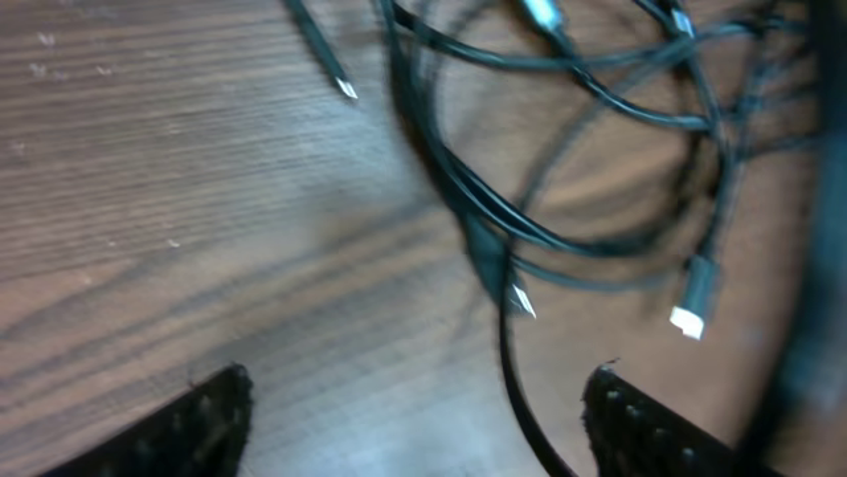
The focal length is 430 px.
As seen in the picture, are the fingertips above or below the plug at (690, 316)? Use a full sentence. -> The fingertips appear below the plug at (690, 316) in the picture.
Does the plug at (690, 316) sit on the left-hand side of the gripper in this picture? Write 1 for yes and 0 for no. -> 0
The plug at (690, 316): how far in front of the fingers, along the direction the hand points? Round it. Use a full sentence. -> The axial distance from the jaws to the plug at (690, 316) is 3 inches.
